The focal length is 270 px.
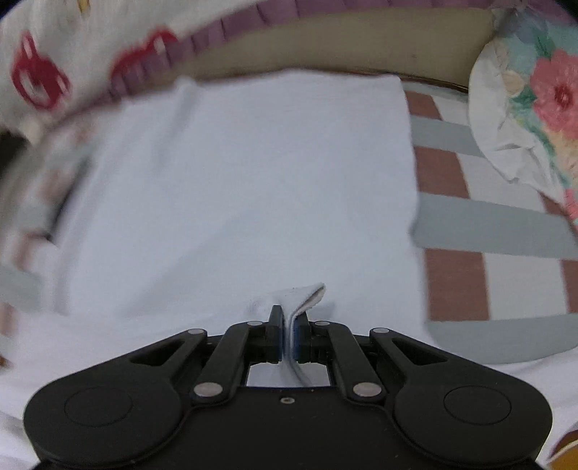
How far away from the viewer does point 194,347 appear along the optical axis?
0.263ft

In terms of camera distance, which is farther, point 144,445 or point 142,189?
point 142,189

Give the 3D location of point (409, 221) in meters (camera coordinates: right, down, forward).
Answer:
(0.109, -0.027, 0.220)

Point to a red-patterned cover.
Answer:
(54, 65)

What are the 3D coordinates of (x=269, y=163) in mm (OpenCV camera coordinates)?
(-17, -87, 259)

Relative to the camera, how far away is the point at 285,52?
336 millimetres

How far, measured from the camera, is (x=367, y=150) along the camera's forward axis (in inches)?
10.08

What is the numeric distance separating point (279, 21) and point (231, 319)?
1.279 feet

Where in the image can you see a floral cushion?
(535, 119)

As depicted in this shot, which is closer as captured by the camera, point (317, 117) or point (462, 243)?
point (462, 243)

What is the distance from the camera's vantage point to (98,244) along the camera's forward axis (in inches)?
9.63

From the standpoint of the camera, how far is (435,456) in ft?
0.112

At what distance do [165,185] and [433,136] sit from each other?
1.043 ft

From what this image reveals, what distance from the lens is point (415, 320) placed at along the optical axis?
0.613 ft

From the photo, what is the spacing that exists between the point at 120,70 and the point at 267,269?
48.6cm

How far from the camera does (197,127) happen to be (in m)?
0.293

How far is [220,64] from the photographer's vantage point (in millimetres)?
363

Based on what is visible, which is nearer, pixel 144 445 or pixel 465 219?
pixel 144 445

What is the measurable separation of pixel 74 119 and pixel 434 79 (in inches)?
27.00
